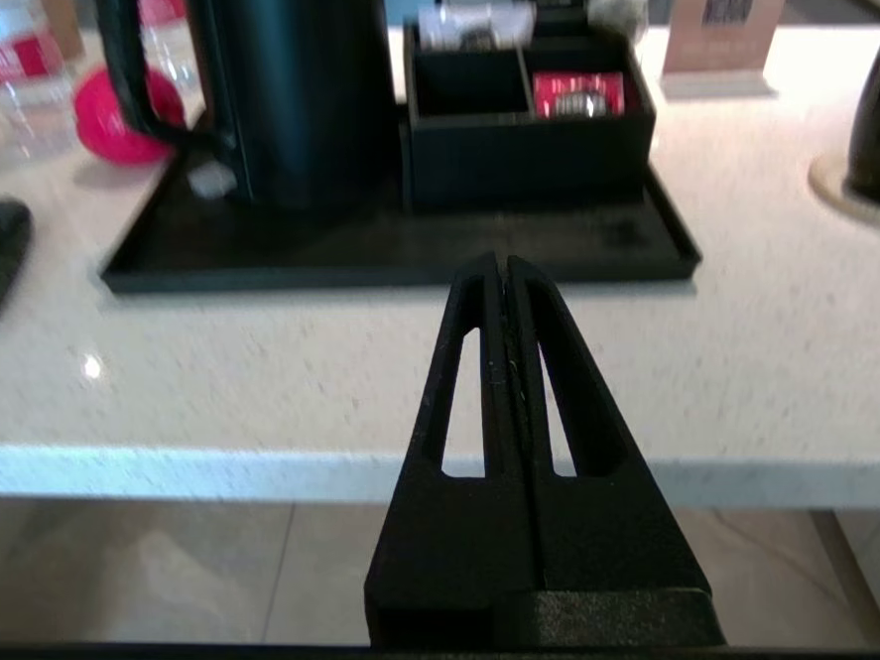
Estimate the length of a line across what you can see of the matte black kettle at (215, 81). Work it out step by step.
Physical size: about 17.1 cm
Edge pixels: (111, 81), (391, 81)
Size in the image = 391 - 111 = 280 px
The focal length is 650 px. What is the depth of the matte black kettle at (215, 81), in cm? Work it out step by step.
Distance from the camera = focal length * physical size / size in the image = 650 * 17.1 / 280 = 39.7 cm
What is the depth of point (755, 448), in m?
0.296
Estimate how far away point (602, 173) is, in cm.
44.7
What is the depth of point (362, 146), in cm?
44.0
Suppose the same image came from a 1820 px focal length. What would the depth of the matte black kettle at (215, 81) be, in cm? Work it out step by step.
Distance from the camera = focal length * physical size / size in the image = 1820 * 17.1 / 280 = 111.2 cm
